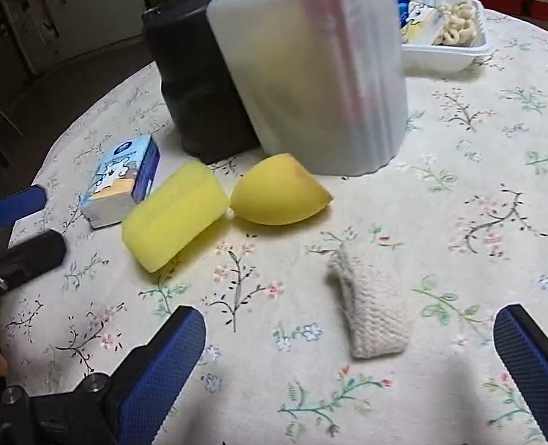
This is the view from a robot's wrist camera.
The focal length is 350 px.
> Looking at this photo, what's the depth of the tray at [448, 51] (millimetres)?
Maybe 241 mm.
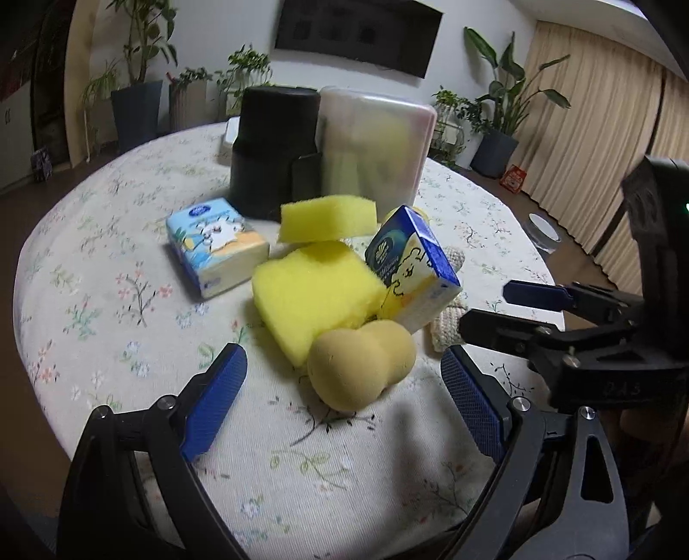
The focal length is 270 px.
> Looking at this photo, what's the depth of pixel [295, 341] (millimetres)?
Maybe 120 mm.
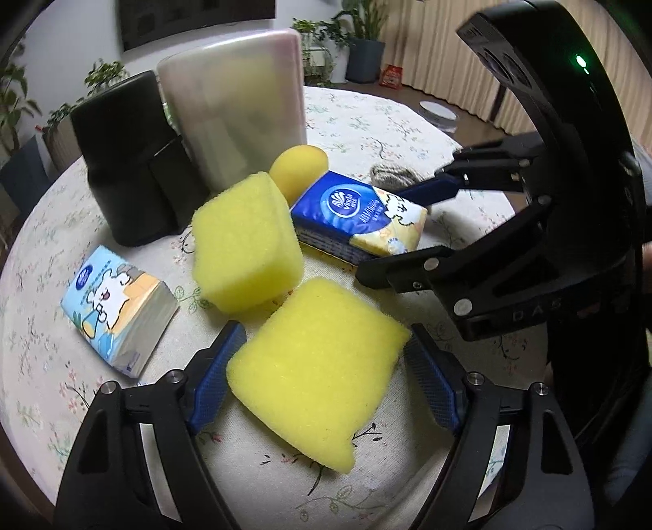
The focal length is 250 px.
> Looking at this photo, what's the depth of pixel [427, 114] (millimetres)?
Maybe 915 mm.
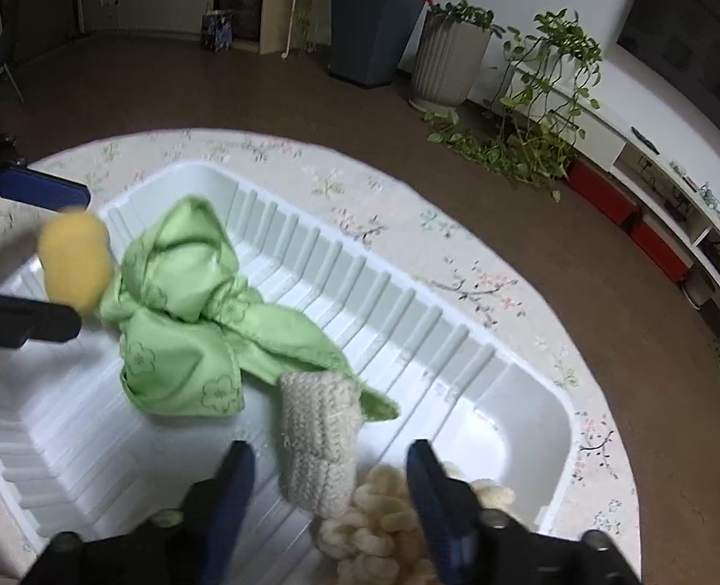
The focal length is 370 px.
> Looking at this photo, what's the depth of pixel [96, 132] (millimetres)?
Maybe 1140 mm.
